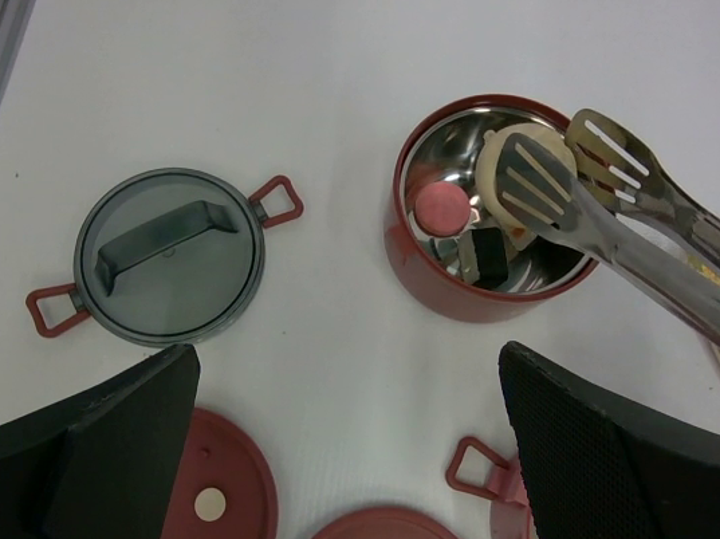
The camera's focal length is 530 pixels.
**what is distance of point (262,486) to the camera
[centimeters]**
35.2 centimeters.

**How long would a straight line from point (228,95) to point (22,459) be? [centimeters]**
43.0 centimeters.

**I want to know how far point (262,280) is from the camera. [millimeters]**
407 millimeters.

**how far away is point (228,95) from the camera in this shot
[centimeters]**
45.6 centimeters.

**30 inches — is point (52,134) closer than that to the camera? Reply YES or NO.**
YES.

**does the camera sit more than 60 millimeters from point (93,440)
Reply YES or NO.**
YES.

